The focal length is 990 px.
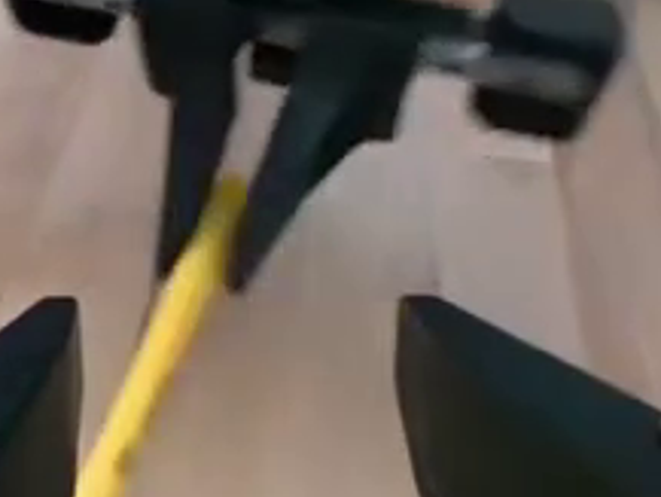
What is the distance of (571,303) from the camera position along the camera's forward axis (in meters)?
0.333

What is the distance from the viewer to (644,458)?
74mm

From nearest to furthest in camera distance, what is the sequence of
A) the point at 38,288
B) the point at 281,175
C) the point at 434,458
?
1. the point at 434,458
2. the point at 281,175
3. the point at 38,288

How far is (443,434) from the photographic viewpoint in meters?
0.098

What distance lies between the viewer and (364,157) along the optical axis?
1.250 ft

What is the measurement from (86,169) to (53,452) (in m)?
0.285

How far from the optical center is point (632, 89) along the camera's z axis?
432mm

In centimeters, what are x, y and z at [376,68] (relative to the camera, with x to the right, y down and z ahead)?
(1.2, -5.0, 27.5)

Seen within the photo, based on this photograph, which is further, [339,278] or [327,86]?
[339,278]

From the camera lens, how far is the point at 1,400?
0.249 ft

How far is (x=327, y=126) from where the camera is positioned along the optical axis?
0.890 ft

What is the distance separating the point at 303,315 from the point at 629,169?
0.486ft

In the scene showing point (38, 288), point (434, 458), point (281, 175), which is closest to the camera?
point (434, 458)

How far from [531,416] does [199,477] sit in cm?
20.0

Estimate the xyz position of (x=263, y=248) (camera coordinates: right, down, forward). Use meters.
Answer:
(-0.018, 0.000, 0.263)

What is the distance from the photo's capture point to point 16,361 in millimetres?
84

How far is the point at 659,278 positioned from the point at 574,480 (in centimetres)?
28.4

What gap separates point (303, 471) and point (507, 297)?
9.7cm

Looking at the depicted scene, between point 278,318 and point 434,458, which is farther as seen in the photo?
point 278,318

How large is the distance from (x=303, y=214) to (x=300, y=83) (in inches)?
3.54

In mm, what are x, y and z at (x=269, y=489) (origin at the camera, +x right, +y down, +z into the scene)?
(-17, 64, 268)

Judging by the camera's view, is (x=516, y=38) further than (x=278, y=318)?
No

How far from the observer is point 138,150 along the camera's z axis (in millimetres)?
371
